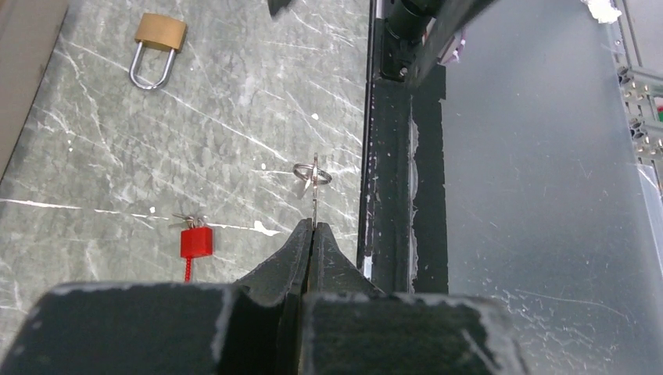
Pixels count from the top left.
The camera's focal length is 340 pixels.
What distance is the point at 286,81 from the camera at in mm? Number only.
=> 492
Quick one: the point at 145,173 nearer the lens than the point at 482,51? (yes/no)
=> Yes.
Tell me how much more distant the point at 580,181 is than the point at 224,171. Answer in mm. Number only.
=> 123
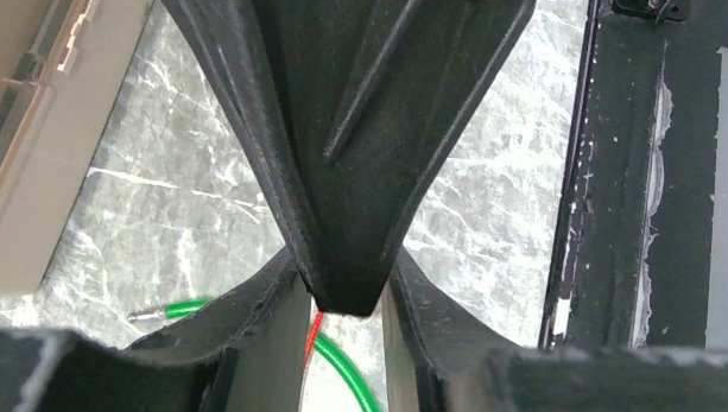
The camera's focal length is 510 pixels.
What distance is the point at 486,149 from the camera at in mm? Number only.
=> 454
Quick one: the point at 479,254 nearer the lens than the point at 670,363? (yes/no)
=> No.
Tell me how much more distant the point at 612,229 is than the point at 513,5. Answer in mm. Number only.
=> 333
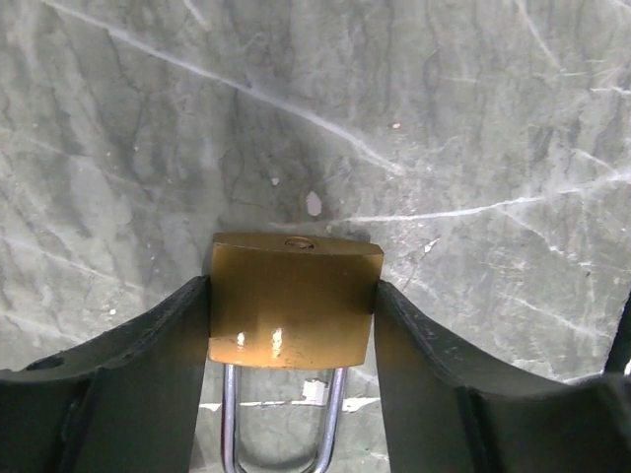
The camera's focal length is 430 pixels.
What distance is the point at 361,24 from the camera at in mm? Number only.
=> 130
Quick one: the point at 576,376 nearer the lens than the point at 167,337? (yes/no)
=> No.
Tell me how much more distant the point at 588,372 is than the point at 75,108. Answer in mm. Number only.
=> 59
